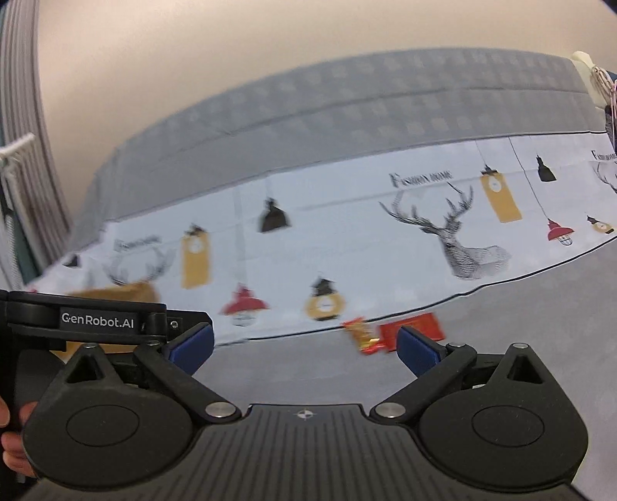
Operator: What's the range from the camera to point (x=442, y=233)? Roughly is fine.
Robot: 0.46 m or so.
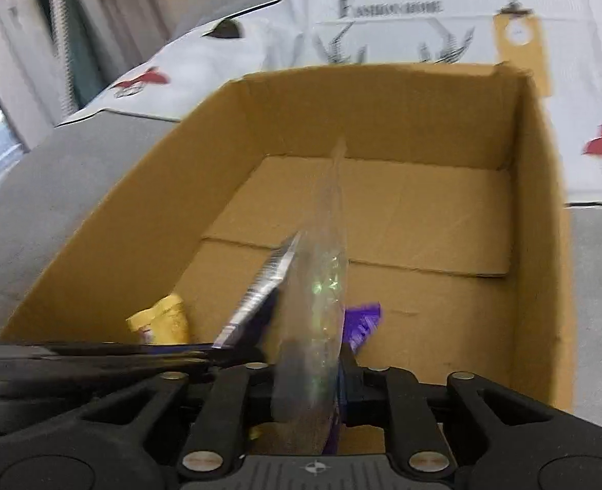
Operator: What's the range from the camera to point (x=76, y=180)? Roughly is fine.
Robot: 0.28 m or so.
